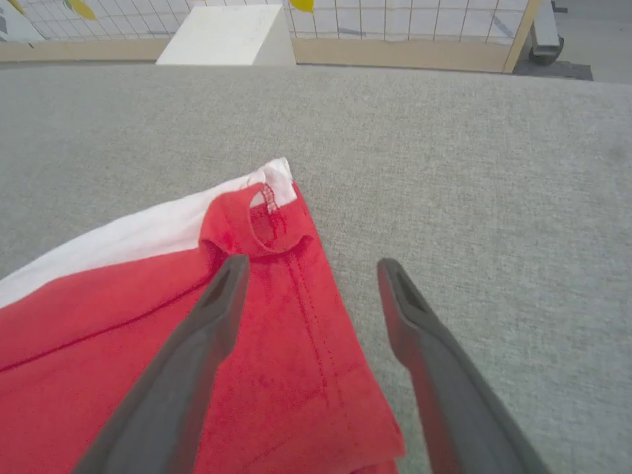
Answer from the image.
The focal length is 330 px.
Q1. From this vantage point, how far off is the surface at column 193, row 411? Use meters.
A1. 0.064 m

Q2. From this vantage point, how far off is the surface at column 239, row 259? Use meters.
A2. 0.102 m

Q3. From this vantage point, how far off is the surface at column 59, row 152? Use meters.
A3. 0.229 m

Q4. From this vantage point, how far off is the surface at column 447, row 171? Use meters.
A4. 0.174 m

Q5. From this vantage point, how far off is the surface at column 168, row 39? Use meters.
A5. 0.818 m

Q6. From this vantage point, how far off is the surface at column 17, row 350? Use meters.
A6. 0.137 m

